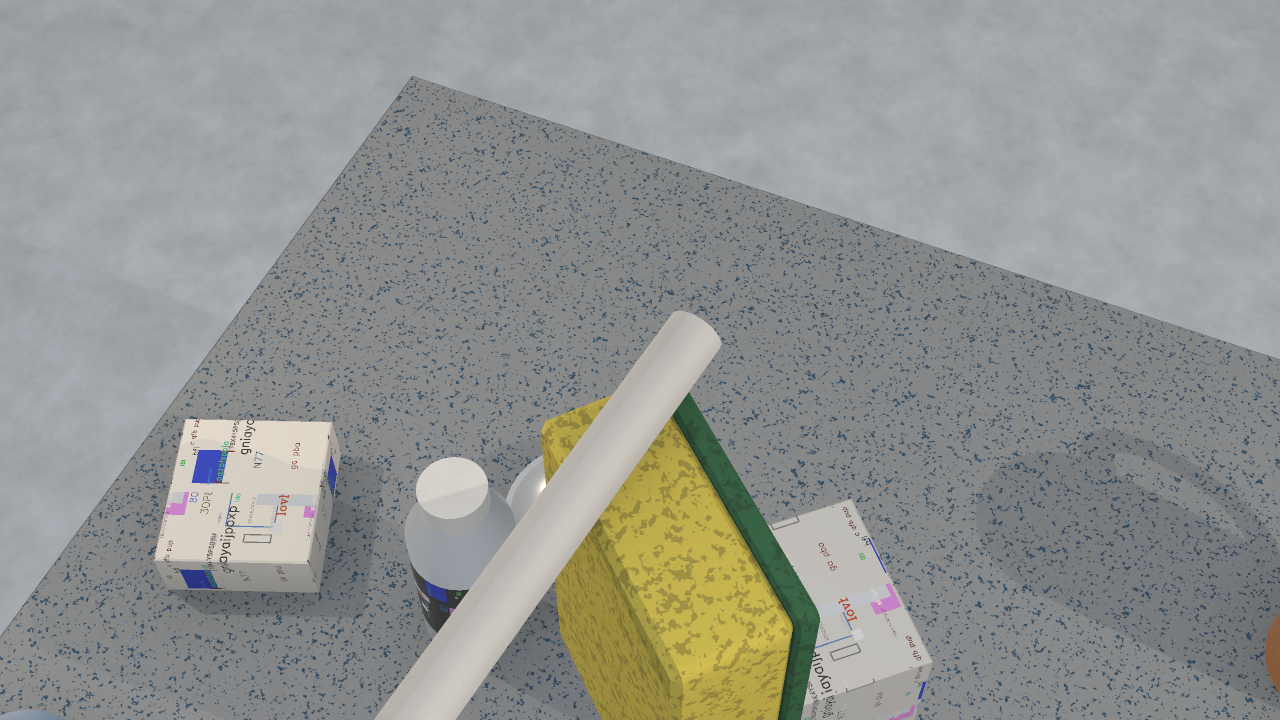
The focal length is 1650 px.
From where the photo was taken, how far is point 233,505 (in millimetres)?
776

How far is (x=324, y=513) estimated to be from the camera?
790mm

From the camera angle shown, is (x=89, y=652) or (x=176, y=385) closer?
(x=89, y=652)

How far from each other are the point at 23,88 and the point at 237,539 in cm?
172.1

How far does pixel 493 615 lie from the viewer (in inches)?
13.38

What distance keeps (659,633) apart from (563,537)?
29 mm

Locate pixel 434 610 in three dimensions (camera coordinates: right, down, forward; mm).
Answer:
(-91, 111, 733)

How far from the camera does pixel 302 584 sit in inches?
30.52

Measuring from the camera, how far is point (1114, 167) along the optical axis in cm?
218.6

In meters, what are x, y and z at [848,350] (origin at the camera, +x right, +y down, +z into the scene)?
(0.109, -0.005, 0.863)

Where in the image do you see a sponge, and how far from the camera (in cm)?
(682, 587), 35.0 cm

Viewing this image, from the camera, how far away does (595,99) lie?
7.428 feet

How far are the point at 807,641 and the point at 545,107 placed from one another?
6.409 feet

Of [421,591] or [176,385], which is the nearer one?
[421,591]

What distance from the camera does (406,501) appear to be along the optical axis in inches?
31.94

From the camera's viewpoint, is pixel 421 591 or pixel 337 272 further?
pixel 337 272

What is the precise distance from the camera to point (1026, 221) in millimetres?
2133

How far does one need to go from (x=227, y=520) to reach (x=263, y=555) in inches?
1.06
